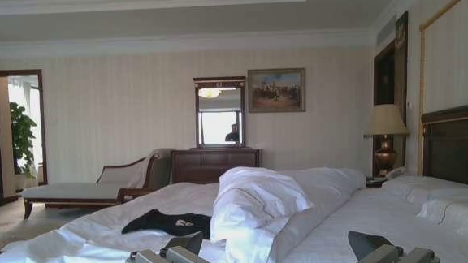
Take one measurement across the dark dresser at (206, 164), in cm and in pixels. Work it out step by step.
Physical span ≈ 109.2 cm
Opposite edges: (172, 166), (259, 163)
Span in the image = √((259 − 172)² + (166 − 163)²) = 87 px
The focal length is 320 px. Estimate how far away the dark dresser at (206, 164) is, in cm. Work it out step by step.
Depth = focal length × physical span ÷ span in the image = 320 × 109.2 ÷ 87 = 401.7 cm
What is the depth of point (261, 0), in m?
3.30
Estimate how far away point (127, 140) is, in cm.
449.1
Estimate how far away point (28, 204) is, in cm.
395.9
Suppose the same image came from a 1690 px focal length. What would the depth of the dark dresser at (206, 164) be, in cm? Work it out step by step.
Depth = focal length × physical span ÷ span in the image = 1690 × 109.2 ÷ 87 = 2121.2 cm
